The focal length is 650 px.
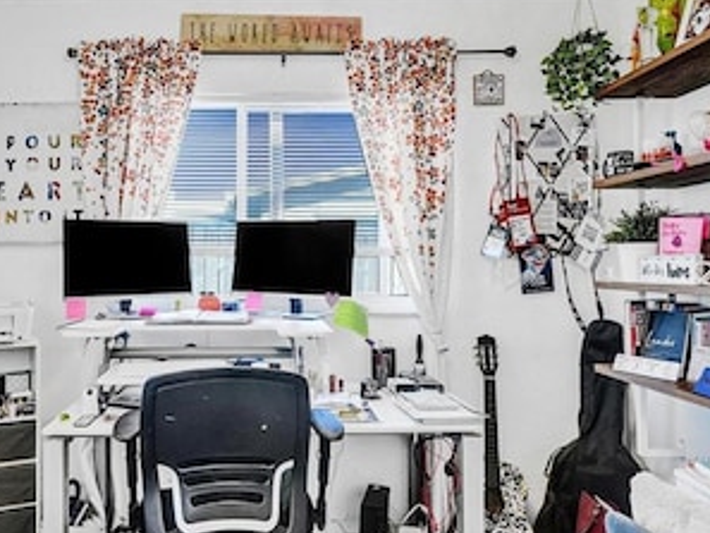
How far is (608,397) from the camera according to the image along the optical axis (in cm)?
293

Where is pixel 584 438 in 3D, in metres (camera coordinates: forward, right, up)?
(2.96, 0.93, -0.72)

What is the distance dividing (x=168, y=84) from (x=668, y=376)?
222cm

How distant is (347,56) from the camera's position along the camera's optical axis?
295cm

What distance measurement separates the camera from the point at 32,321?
261 cm

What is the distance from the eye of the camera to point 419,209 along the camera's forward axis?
298 cm

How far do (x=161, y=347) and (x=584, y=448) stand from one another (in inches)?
72.8

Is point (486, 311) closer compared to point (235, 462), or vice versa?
point (235, 462)

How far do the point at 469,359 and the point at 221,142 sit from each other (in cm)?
152

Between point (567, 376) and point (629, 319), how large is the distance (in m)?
0.64

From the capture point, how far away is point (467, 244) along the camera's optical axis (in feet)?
10.2

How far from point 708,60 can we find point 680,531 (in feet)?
5.40

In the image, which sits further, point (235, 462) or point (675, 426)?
point (675, 426)

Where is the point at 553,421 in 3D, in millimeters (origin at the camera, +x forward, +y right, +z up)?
(3185, 873, -705)

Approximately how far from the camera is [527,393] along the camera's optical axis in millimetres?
3163

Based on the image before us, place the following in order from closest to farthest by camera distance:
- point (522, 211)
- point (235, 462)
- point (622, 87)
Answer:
point (235, 462) < point (622, 87) < point (522, 211)

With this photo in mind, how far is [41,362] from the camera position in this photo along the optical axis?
2.79m

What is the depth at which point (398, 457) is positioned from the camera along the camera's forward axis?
305 cm

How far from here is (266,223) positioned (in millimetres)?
2672

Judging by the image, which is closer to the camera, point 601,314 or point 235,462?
point 235,462

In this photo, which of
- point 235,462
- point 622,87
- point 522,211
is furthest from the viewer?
point 522,211

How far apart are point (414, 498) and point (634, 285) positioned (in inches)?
51.9

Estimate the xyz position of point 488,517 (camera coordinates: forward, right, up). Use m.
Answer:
(2.87, 0.53, -1.04)
